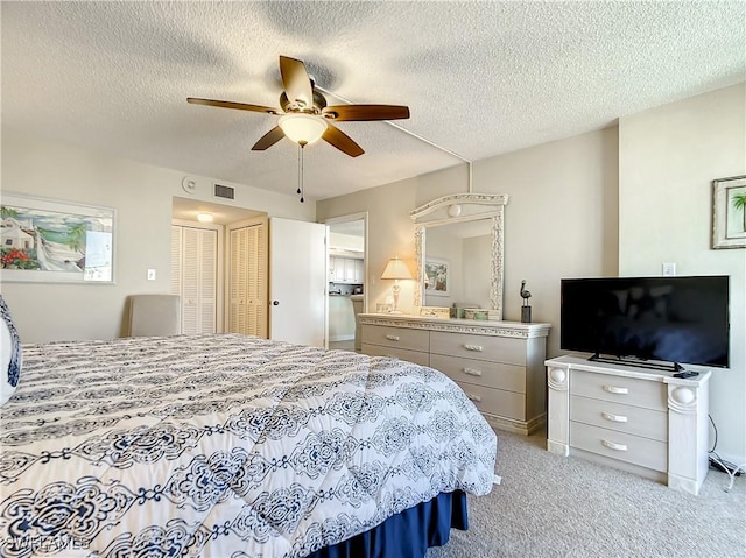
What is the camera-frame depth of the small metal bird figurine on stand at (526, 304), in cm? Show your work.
Edge pixels: (524, 279), (526, 323)
True size across the view ~ 38.1 cm
Apparent size = sqrt((526 - 524)**2 + (323 - 279)**2) = 44 px
Focal length ~ 380 px
Distance = focal length * true size / apparent size = 380 * 38.1 / 44 = 329.0 cm
